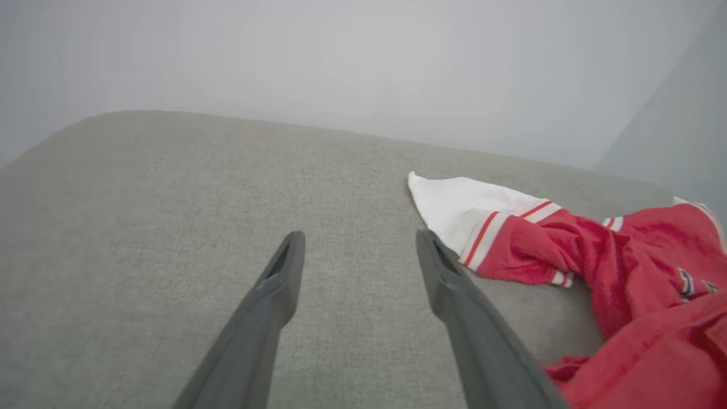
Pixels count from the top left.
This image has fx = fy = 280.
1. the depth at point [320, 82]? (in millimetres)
491mm
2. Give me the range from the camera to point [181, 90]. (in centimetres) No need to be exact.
47cm
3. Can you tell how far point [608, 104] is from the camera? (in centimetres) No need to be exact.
61cm
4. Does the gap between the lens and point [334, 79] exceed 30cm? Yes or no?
Yes
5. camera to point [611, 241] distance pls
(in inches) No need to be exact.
8in
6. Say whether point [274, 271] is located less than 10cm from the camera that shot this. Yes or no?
Yes
